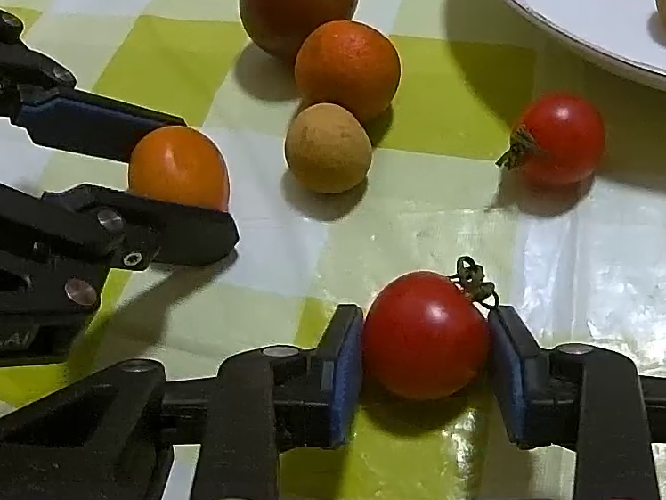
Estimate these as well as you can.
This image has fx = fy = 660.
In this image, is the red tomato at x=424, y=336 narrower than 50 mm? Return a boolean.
true
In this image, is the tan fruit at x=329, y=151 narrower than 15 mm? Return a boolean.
false
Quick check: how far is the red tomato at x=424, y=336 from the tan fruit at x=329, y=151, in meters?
0.075 m
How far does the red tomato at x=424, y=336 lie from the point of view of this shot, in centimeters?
12.8 cm
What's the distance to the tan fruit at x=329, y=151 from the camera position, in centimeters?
18.6 cm
